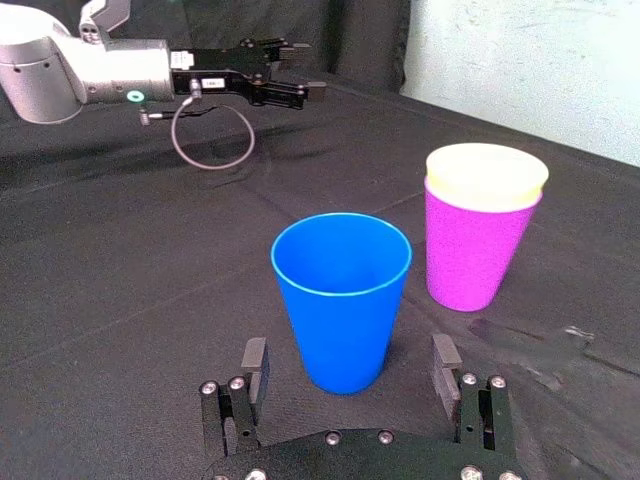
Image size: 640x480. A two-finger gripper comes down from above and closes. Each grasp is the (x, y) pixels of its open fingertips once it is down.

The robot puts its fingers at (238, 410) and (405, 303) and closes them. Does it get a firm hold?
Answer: No

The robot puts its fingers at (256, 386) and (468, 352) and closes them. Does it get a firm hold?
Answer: No

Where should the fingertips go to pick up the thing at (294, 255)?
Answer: [[256, 298], [428, 295]]

